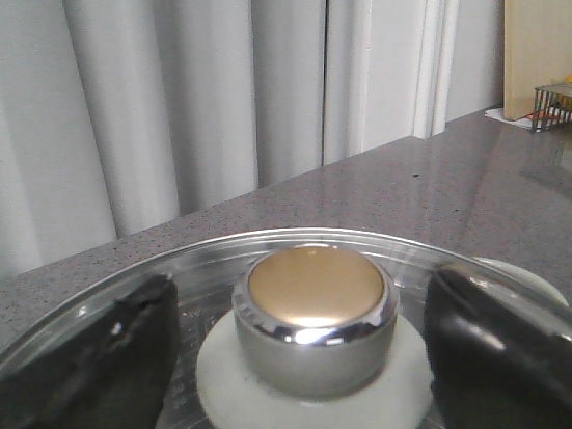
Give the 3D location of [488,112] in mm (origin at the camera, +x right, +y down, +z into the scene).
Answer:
(373, -187, 928)

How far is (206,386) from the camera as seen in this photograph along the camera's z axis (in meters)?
0.142

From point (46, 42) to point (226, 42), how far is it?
198 millimetres

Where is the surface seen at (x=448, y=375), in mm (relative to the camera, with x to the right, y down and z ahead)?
(28, 27, 89)

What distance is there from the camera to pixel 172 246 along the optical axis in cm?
51.8

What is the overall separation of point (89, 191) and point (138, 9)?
0.600 ft

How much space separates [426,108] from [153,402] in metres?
0.781

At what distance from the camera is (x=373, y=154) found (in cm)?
74.3

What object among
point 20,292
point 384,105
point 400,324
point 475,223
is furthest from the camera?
point 384,105

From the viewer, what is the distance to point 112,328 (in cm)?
8.1

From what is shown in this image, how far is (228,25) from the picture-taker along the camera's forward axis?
1.850ft

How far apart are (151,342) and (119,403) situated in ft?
0.038

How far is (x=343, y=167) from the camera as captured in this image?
0.701 m

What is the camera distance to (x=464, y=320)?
0.085 m

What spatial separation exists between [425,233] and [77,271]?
347 mm

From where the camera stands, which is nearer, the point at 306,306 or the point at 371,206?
the point at 306,306

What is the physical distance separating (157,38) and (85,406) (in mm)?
503

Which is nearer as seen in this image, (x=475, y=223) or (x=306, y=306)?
(x=306, y=306)

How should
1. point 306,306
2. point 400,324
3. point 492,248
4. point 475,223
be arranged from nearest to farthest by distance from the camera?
point 306,306
point 400,324
point 492,248
point 475,223

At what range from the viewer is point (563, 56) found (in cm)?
95.5

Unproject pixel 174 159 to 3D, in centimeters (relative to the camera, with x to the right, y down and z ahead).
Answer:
(-13.1, -6.5, 60.4)

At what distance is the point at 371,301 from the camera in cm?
13.6

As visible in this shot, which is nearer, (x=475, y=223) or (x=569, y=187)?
(x=475, y=223)
